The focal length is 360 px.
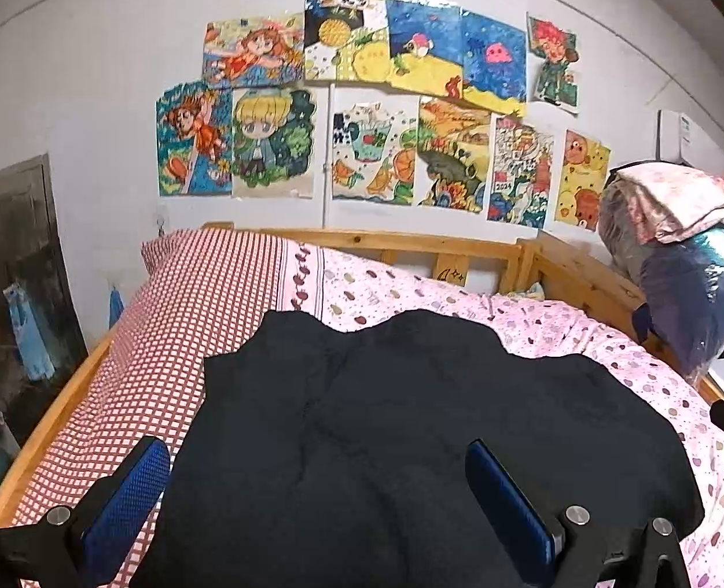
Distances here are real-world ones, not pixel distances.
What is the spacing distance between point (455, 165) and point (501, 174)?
0.179 m

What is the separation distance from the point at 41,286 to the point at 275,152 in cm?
114.0

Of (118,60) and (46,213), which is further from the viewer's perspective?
(46,213)

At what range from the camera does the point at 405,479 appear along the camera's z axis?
175mm

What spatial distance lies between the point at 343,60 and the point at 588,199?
104.3 centimetres

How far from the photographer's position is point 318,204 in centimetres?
110.7

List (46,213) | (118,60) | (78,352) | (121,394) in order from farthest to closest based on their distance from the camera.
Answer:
1. (78,352)
2. (46,213)
3. (118,60)
4. (121,394)

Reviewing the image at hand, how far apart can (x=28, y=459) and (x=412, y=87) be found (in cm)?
123.3

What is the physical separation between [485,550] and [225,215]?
44.59 inches

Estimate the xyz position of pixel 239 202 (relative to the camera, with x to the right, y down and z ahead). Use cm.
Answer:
(-38.0, -30.1, 106.8)

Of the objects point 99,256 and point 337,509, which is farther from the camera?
point 99,256

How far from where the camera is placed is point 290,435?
0.192 metres

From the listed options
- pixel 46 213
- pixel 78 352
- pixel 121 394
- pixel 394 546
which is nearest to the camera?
pixel 394 546

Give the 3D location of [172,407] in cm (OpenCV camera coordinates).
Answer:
(-17.4, 10.2, 28.4)

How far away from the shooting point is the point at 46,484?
0.625 feet

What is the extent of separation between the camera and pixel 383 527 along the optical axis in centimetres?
14.9

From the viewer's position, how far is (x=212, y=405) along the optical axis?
8.16 inches

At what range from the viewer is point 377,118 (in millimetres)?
1021

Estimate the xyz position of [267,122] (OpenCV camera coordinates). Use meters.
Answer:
(-0.272, -0.538, 0.984)

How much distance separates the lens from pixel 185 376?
0.320 m

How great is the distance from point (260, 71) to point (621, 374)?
3.882 ft

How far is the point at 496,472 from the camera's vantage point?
86 mm
